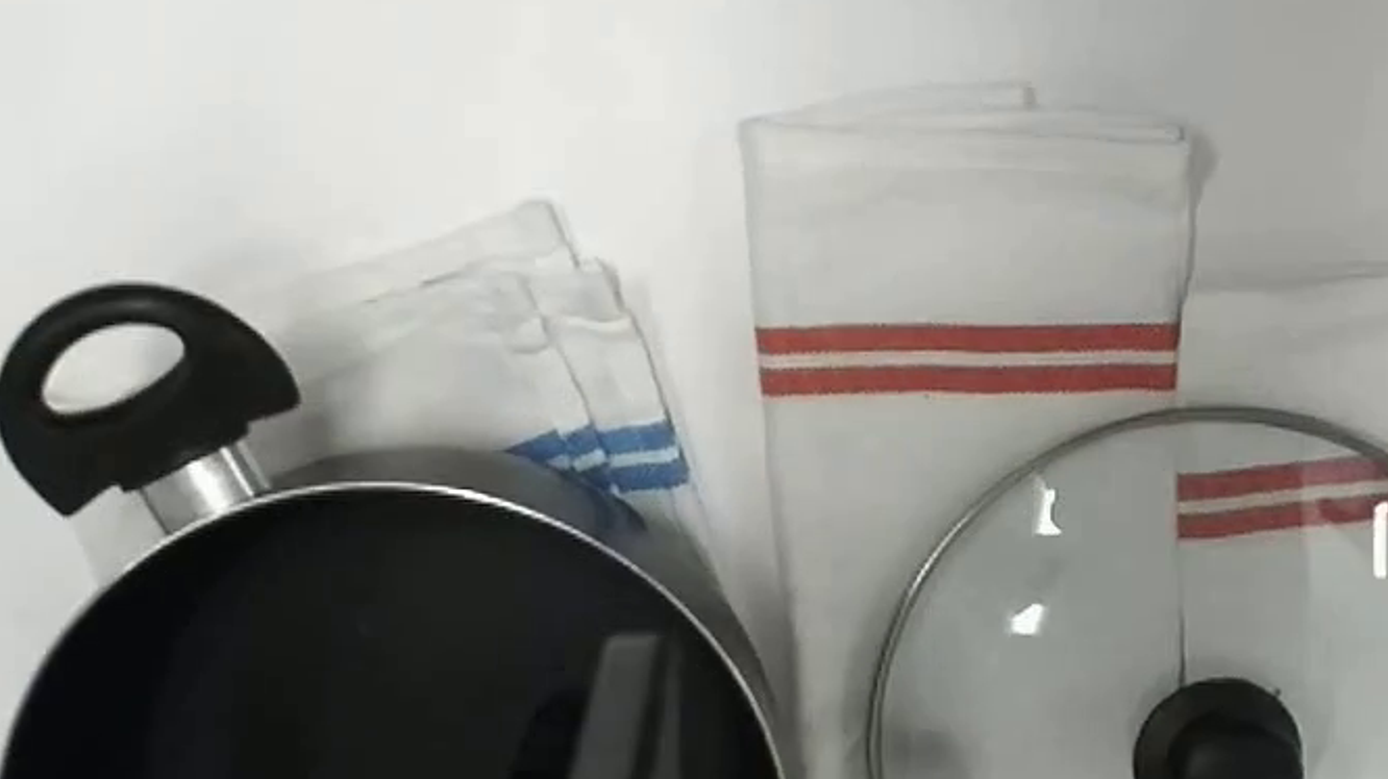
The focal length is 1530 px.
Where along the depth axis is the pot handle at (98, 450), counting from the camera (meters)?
0.442 meters from the camera.
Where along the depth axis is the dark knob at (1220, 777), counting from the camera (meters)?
0.540 meters from the camera.
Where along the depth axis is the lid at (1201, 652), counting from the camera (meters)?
0.578 meters from the camera.
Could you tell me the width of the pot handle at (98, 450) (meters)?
Close to 0.078 meters.
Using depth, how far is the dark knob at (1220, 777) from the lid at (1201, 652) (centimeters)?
The distance is about 5.6 centimeters.
